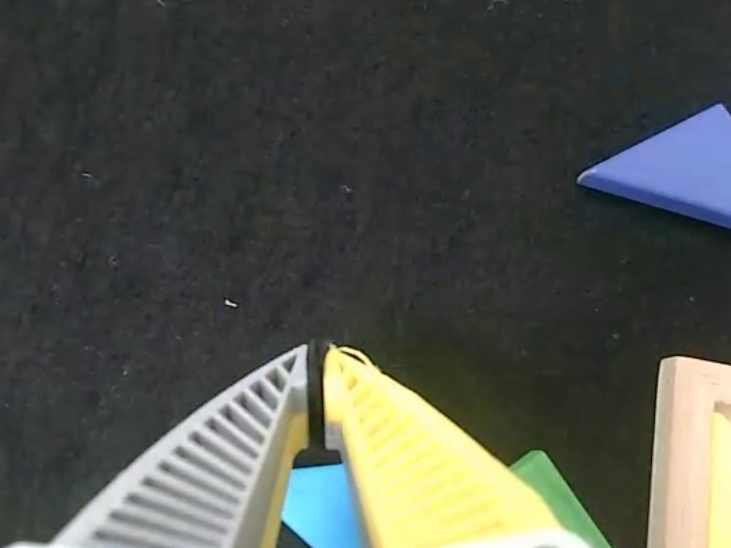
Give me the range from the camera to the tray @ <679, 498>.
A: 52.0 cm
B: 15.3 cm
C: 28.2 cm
B: 15.3 cm
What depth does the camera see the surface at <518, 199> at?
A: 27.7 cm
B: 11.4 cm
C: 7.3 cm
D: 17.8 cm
D: 17.8 cm
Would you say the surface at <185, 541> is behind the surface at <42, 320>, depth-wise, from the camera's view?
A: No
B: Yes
A: No
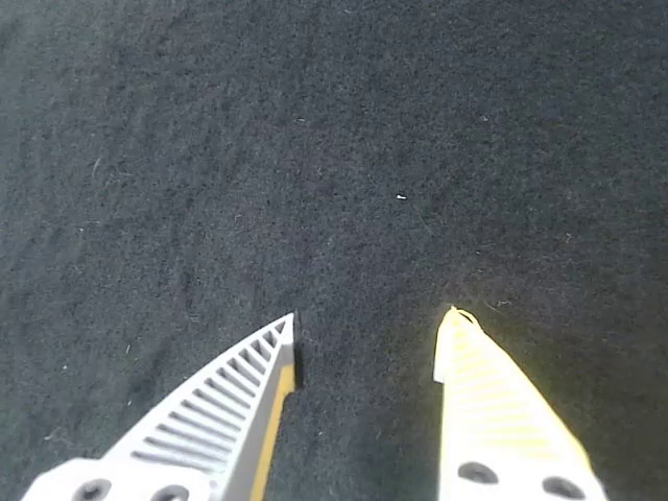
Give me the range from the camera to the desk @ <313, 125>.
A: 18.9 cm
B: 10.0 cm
A: 18.9 cm
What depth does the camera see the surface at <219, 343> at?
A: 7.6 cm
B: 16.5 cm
B: 16.5 cm
